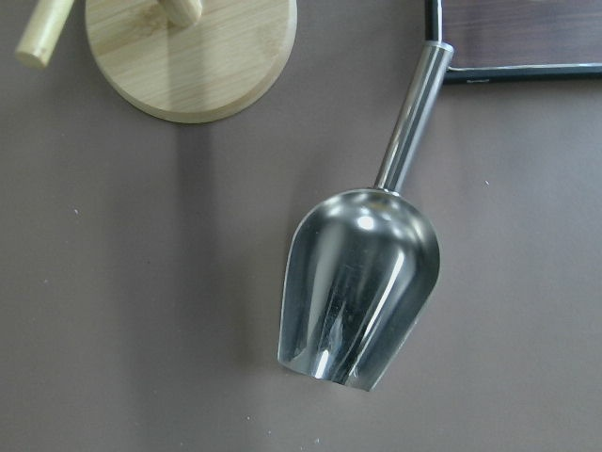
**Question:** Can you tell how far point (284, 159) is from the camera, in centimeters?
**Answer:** About 31.8 cm

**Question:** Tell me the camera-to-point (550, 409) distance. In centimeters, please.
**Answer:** About 32.2 cm

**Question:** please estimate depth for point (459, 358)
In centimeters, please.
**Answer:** About 32.1 cm

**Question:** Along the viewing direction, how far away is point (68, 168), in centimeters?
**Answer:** About 32.0 cm

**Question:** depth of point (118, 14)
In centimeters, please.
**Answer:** About 30.7 cm

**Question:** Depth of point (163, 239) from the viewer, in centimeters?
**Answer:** About 32.1 cm

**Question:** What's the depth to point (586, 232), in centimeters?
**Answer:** About 31.8 cm

